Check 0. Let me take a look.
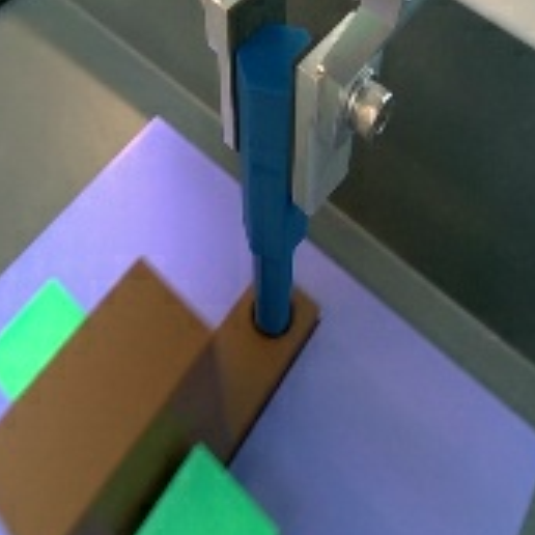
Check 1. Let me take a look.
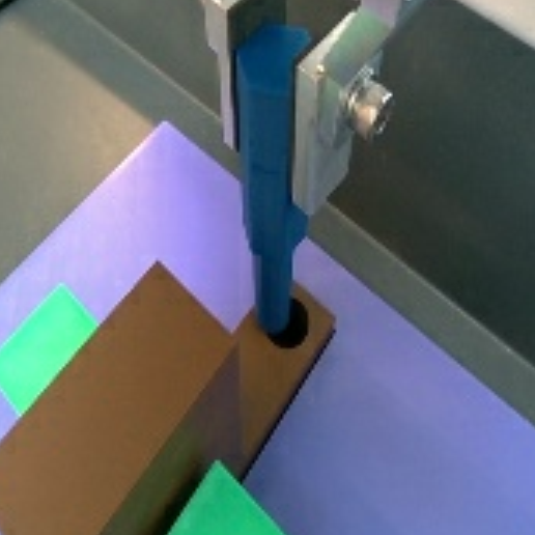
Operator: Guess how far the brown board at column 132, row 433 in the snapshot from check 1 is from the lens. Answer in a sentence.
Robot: The depth of the brown board at column 132, row 433 in the snapshot from check 1 is 113 mm.
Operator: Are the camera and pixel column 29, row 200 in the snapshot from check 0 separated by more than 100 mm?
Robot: Yes.
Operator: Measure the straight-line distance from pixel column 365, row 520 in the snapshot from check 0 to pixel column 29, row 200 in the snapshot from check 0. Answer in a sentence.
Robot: The estimated distance from pixel column 29, row 200 in the snapshot from check 0 to pixel column 365, row 520 in the snapshot from check 0 is 258 mm.
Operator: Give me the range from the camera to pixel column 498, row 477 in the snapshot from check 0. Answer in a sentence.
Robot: Seen from the camera, pixel column 498, row 477 in the snapshot from check 0 lies at a depth of 194 mm.
